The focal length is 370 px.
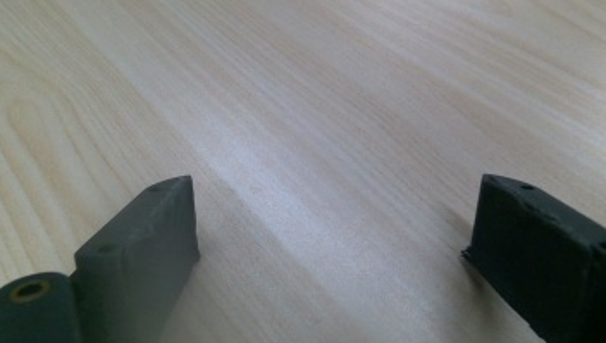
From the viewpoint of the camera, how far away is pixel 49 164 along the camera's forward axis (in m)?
0.118

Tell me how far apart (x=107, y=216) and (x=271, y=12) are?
0.100 m

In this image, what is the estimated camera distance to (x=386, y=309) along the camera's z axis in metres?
0.096

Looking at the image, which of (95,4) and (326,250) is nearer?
(326,250)

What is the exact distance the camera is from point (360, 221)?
10.9 cm

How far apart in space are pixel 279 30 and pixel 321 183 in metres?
0.069

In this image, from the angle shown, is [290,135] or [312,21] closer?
[290,135]

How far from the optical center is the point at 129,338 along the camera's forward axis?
0.065 m

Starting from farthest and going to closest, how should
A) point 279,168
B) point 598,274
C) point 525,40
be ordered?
1. point 525,40
2. point 279,168
3. point 598,274

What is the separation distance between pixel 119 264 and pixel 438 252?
0.081 m

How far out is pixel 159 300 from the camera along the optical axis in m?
0.074

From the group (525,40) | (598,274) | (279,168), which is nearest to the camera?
(598,274)

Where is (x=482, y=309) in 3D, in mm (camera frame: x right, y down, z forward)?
(47, 36, 97)

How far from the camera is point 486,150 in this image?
12.0 cm

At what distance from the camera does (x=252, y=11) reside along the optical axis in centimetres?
15.3

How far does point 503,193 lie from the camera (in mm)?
79

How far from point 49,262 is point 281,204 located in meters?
0.067

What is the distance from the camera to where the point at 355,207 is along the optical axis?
0.111m

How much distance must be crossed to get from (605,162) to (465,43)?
0.206 ft

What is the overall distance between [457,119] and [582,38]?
6.9cm

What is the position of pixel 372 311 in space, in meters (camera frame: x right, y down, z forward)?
(0.018, 0.036, 0.096)

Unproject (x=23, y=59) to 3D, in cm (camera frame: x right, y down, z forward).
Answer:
(-10.6, -4.2, 14.0)

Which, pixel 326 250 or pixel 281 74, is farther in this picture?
pixel 281 74
